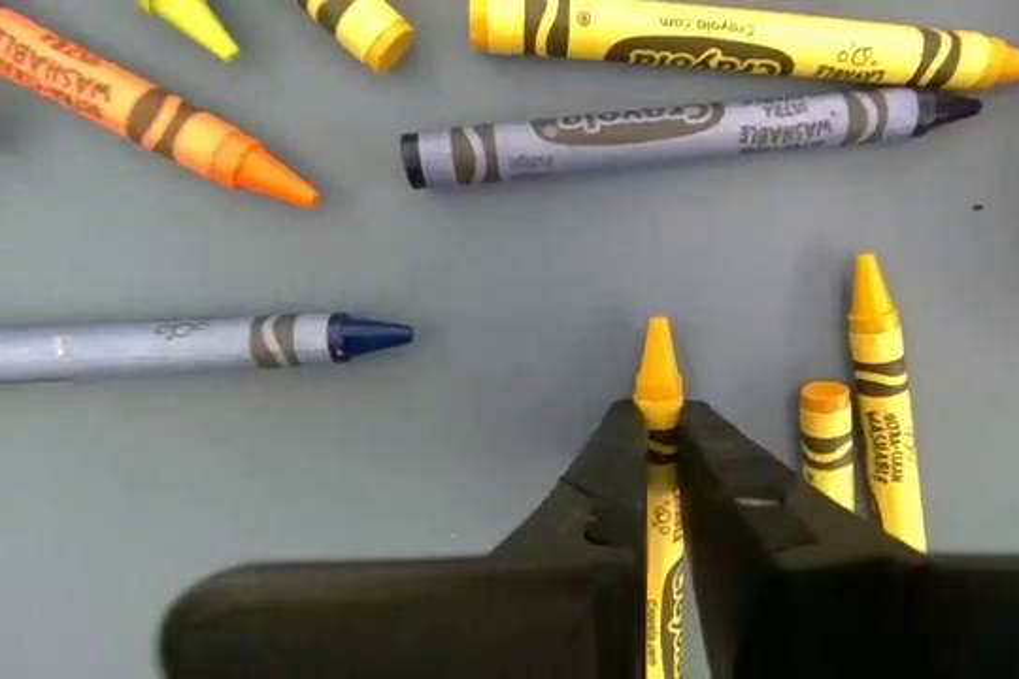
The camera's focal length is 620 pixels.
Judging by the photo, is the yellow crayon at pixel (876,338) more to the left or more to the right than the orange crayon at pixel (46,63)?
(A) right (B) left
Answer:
A
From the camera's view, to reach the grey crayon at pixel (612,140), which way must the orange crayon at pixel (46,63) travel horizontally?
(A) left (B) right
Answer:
B
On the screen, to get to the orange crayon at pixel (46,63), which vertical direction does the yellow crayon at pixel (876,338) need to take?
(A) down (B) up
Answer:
B
